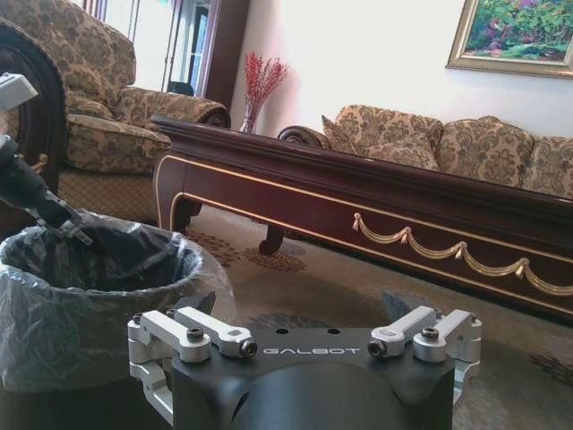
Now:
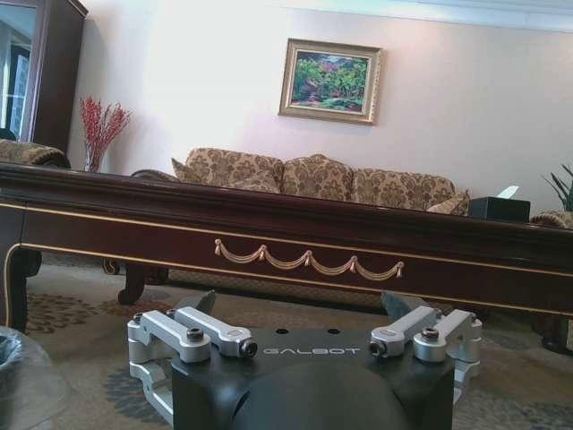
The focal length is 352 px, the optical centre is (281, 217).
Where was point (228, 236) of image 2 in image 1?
[368, 211]
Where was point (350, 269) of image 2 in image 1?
[516, 273]
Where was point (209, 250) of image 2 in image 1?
[347, 223]
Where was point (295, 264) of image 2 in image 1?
[444, 255]
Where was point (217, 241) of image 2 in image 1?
[356, 215]
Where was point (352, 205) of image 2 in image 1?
[534, 195]
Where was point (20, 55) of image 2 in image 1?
[202, 15]
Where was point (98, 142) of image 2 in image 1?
[256, 97]
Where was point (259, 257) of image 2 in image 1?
[401, 240]
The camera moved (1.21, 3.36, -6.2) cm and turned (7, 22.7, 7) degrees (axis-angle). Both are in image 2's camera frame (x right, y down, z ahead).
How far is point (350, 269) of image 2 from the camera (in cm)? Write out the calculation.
Match in image 1: (516, 273)
Lens distortion: small
With the camera's turn undone = (516, 273) rotated by (-7, -22.7, -7) degrees = (359, 288)
Disparity in y = 288 − 269 = 19 px
Pixels from centre = 288 − 217 = 71 px
Depth = (focal length × move down − pixels from centre × move ahead) ÷ disparity = (352 × 3.36 − 71 × (-6.2)) ÷ 19 = (1182.72 − (-440.2)) ÷ 19 = 1622.92 ÷ 19 = 85.4 cm
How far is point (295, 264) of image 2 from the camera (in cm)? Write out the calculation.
Match in image 1: (444, 255)
Lens distortion: small
With the camera's turn undone = (444, 255) rotated by (-7, -22.7, -7) degrees = (301, 283)
Disparity in y = 283 − 264 = 19 px
Pixels from centre = 283 − 217 = 66 px
Depth = (focal length × move down − pixels from centre × move ahead) ÷ disparity = (352 × 3.36 − 66 × (-6.2)) ÷ 19 = (1182.72 − (-409.2)) ÷ 19 = 1591.92 ÷ 19 = 83.8 cm
